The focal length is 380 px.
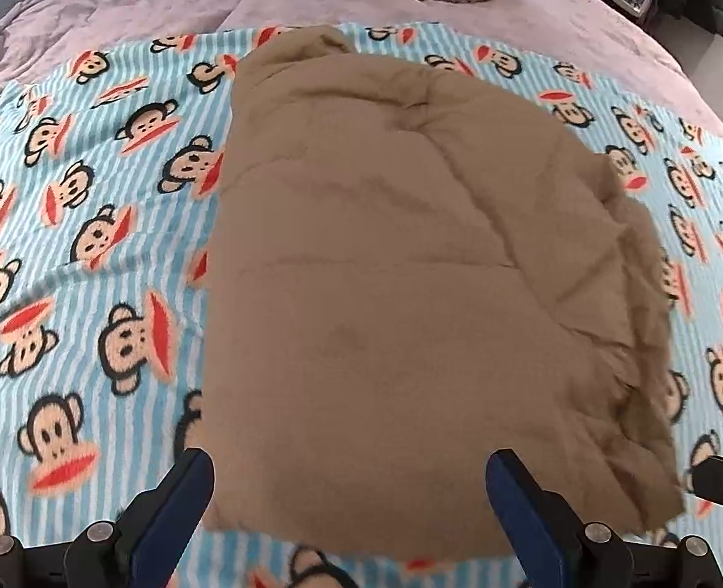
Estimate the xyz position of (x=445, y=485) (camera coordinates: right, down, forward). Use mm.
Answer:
(33, 71, 129)

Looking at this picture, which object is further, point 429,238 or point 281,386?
point 429,238

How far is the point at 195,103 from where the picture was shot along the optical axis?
36.9cm

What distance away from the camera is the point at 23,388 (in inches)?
8.53

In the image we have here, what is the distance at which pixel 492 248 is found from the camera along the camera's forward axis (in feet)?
0.57

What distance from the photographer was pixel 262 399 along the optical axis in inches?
6.01

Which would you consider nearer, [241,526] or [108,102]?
[241,526]

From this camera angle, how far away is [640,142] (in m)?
0.42

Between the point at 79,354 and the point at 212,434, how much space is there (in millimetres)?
172

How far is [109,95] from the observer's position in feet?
1.20

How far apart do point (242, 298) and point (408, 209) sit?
8.9cm

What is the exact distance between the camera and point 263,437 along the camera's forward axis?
146mm

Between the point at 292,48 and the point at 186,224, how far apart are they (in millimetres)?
169

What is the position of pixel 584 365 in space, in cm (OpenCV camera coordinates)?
(10.6, 3.0, 15.7)

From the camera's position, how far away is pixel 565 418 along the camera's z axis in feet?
0.47

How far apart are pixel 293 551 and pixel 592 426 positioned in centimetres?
18.6

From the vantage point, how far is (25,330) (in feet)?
0.80

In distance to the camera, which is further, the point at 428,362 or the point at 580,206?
the point at 580,206

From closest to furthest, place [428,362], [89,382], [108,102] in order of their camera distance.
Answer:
[428,362]
[89,382]
[108,102]

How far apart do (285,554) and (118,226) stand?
0.30m

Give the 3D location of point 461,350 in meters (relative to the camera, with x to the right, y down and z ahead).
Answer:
(0.041, 0.022, 0.152)

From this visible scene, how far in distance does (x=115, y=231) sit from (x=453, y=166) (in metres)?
0.28

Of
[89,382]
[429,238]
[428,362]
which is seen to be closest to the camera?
[428,362]
